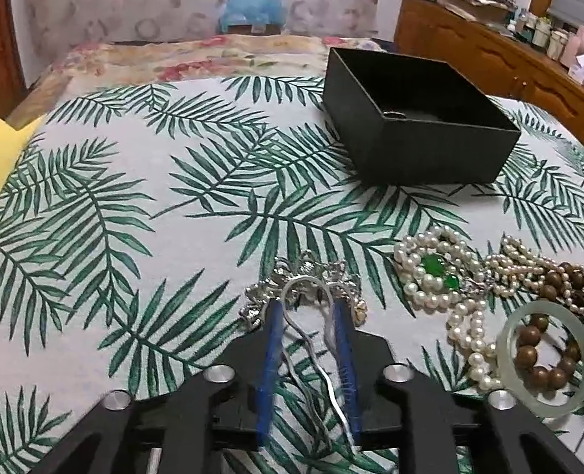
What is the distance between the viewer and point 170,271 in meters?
0.175

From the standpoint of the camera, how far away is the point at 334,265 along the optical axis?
18.5cm

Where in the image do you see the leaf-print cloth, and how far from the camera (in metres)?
(143, 207), 0.202 metres

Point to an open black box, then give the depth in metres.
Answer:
[421, 135], 0.202 metres

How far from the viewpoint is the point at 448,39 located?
1499 mm

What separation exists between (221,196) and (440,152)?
15.2cm

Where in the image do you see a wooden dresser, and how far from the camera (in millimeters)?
(532, 69), 1055 millimeters

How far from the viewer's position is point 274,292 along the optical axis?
16.9 cm

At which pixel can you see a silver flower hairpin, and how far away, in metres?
(309, 289), 0.173 metres

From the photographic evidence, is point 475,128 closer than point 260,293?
No

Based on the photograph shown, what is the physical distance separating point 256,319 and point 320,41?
55.96 inches

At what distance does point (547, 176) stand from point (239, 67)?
40.17 inches

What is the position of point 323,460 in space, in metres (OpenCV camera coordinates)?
(0.012, 0.095, 0.122)

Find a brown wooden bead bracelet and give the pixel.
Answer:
(529, 354)

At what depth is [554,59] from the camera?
3.674 ft

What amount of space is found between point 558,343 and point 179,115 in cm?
34.1

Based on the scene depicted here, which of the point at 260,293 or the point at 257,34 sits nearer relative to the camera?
the point at 260,293

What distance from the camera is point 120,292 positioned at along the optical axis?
0.533 feet

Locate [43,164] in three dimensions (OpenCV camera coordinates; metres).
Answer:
(-0.204, -0.056, 0.220)

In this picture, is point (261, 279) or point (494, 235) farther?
point (494, 235)

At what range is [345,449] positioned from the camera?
0.125m

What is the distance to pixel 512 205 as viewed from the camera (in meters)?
0.241
